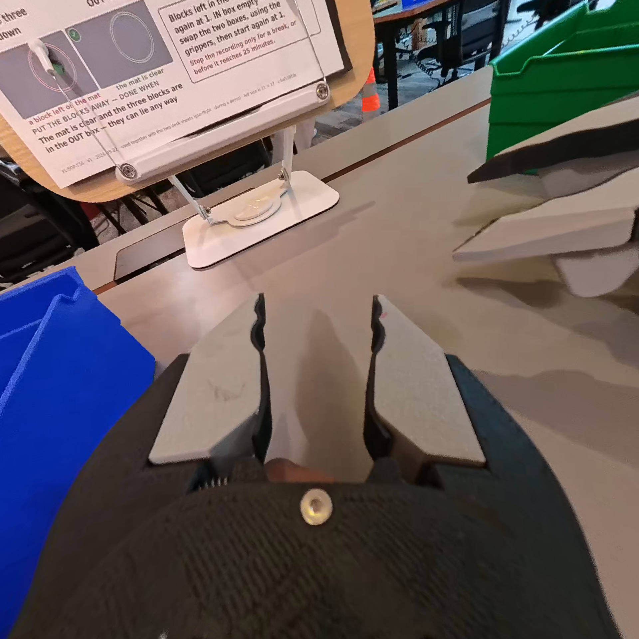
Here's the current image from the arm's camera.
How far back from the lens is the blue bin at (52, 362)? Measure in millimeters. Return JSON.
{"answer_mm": 144}

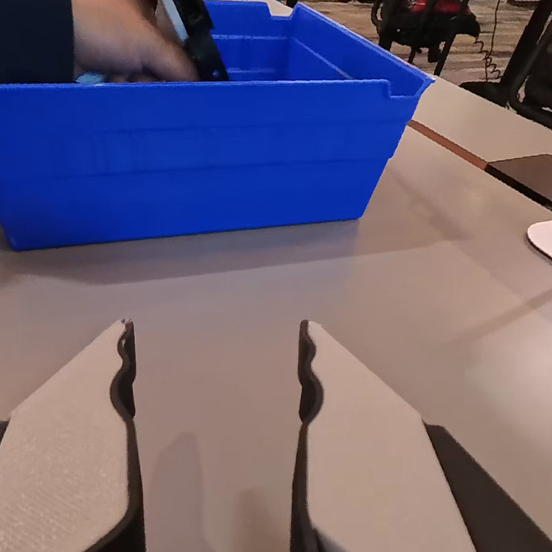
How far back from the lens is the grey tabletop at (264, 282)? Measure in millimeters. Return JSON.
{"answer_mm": 310}

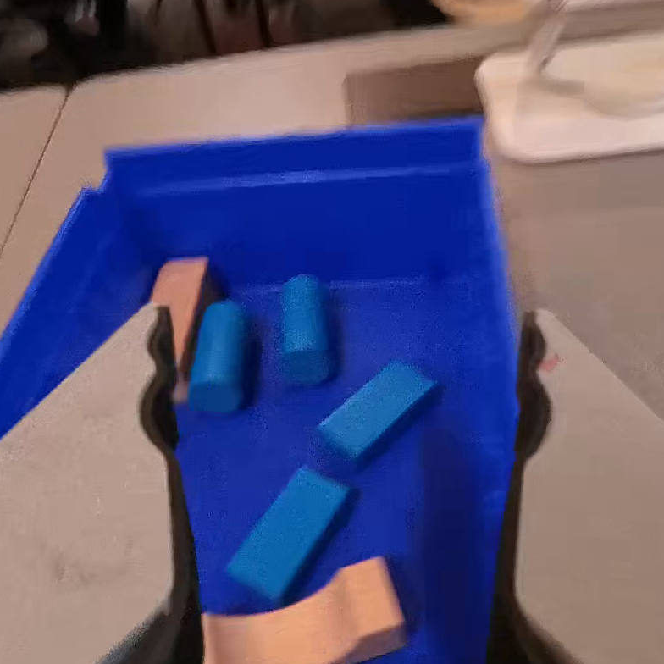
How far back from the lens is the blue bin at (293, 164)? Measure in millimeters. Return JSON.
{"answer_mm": 393}

